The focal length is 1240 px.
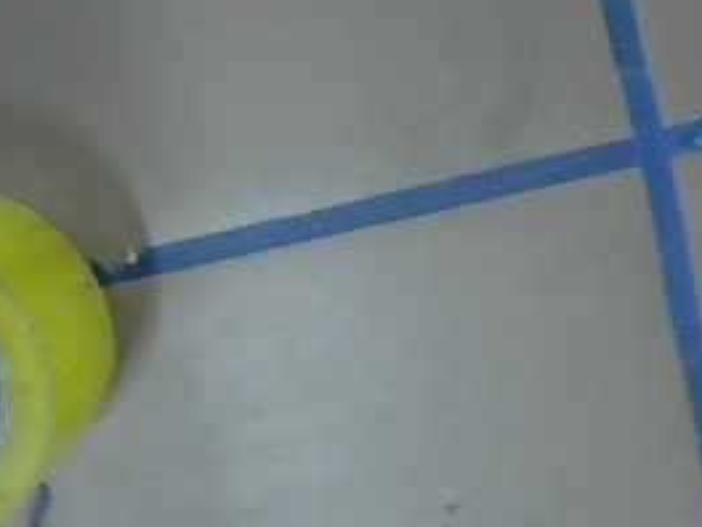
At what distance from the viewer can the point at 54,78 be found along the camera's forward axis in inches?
16.59

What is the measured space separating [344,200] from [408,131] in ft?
0.105

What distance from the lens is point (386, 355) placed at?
0.428m

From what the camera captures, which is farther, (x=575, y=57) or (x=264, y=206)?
(x=264, y=206)

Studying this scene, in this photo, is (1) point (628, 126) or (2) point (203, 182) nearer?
(1) point (628, 126)

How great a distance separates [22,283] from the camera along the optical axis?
0.400 metres

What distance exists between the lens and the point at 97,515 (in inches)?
18.32

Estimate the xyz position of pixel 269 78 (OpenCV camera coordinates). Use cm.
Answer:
(-2.6, -6.0, 40.7)

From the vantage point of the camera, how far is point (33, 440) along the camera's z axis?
404mm

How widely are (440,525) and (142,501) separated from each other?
0.106m

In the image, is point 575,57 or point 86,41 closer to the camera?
point 575,57

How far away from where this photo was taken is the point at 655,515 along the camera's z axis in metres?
0.427

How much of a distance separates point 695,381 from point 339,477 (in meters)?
0.128

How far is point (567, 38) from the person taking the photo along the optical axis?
0.386 meters

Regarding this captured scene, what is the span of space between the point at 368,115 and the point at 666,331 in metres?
0.123

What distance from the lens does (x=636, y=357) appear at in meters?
0.412

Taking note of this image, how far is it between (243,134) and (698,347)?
0.549ft

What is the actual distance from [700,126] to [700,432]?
0.348 ft

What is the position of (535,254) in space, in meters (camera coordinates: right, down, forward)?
(0.061, -0.003, 0.408)

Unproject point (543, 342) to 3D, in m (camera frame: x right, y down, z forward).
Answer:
(0.065, 0.027, 0.416)

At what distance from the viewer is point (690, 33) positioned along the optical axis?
378 millimetres
